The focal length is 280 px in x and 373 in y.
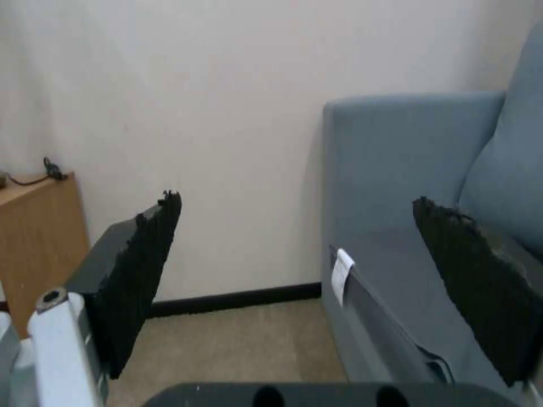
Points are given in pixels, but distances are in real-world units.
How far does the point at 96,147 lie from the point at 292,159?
0.659m

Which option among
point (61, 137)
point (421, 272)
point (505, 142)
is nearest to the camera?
point (421, 272)

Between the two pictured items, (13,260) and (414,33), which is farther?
(414,33)

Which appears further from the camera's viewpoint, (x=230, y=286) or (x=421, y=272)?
(x=230, y=286)

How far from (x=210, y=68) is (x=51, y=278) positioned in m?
0.656

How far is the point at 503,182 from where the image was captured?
70.1 cm

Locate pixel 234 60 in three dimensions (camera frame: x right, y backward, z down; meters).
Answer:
(-0.123, -0.899, -0.353)

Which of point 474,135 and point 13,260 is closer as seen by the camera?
point 13,260

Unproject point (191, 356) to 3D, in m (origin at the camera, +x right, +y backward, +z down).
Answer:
(-0.259, -0.883, 0.369)

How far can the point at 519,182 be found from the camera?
0.661m

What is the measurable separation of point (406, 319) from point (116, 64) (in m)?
0.954

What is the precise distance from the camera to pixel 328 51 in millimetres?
923

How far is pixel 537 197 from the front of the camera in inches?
24.35

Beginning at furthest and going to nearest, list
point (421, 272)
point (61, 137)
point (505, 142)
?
point (61, 137) → point (505, 142) → point (421, 272)

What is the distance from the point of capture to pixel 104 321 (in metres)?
0.075

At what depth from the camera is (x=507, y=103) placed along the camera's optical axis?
0.772m

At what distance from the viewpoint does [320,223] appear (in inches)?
41.08

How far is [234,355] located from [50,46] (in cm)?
91.7

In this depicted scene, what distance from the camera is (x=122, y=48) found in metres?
0.857

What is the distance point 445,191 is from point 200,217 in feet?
2.658

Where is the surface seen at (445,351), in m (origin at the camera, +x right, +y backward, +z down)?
(0.258, -0.405, 0.164)

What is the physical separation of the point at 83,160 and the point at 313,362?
89.2cm

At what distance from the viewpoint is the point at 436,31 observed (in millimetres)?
945
